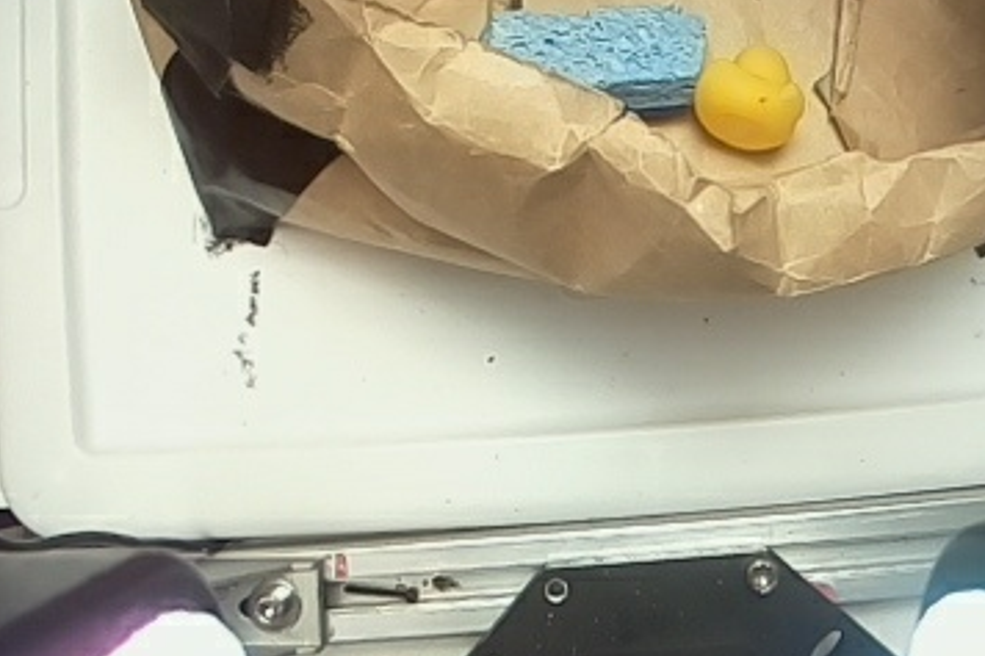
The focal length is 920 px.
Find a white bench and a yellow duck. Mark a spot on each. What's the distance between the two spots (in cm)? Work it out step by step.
White bench: at (621, 413), depth ≈ 27.9 cm
Yellow duck: at (748, 101), depth ≈ 26.8 cm
Offset across the image ≈ 10.0 cm
Depth offset = 27.9 − 26.8 = 1.1 cm
Total distance = √(offset across the image² + depth offset²) = √(10.0² + 1.1²) = 10.1 cm
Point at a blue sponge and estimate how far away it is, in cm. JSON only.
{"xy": [599, 51], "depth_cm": 26.7}
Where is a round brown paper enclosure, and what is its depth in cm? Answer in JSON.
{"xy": [535, 200], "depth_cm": 18.9}
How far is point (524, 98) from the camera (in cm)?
18.2
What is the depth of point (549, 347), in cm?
28.0
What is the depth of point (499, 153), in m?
0.181
